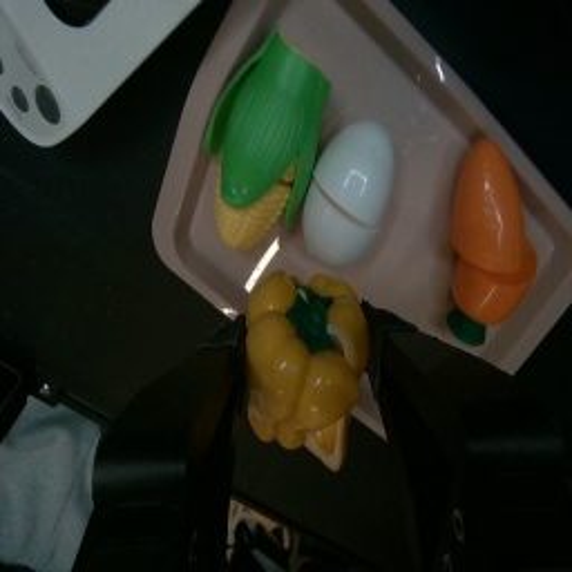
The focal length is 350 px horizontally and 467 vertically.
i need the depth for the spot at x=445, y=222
About 213 mm.
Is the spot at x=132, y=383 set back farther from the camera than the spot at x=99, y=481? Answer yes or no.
Yes.
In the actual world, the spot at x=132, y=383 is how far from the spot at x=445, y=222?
About 254 mm.
